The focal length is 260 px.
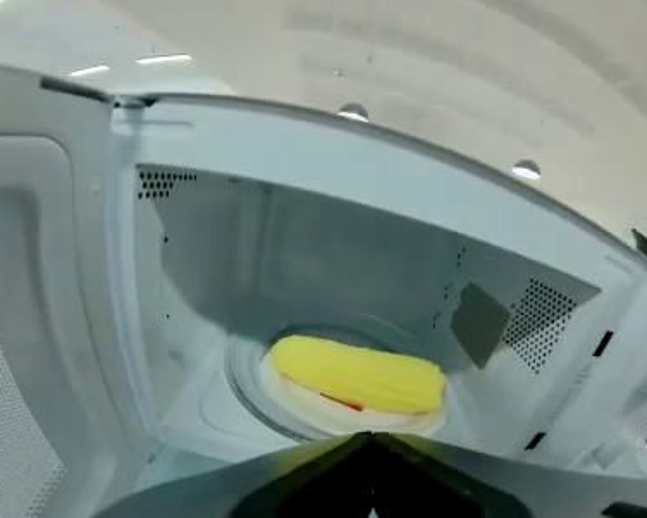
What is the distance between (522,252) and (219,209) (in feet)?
0.850

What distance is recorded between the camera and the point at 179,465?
0.165 meters

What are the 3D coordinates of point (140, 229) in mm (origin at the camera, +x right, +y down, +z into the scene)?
(-101, -19, 135)

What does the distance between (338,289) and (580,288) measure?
32.0 cm

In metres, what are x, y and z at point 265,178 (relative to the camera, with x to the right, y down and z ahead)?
(-0.026, -0.037, 0.120)

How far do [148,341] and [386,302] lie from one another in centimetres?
33.0

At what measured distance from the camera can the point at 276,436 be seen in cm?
17.2

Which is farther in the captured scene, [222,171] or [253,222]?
[253,222]

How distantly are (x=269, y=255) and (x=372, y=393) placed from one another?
0.861 feet

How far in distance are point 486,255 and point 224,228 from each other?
1.009 ft

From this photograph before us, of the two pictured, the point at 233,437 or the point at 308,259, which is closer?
the point at 233,437

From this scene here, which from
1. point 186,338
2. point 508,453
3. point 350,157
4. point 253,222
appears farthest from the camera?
point 253,222

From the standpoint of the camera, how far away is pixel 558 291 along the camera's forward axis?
14.8 centimetres

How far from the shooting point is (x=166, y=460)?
165mm

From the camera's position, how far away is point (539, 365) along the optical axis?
0.146 metres

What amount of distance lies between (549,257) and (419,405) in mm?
154

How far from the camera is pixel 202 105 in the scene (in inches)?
4.42

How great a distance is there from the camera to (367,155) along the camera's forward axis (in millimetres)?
112

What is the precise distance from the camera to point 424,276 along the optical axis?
38.8 centimetres

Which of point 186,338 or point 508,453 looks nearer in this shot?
point 508,453

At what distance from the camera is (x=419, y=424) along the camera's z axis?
0.178 m

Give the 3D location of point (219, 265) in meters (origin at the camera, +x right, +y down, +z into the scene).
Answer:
(-0.122, 0.006, 0.304)

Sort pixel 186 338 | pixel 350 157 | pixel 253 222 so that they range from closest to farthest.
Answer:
pixel 350 157 → pixel 186 338 → pixel 253 222
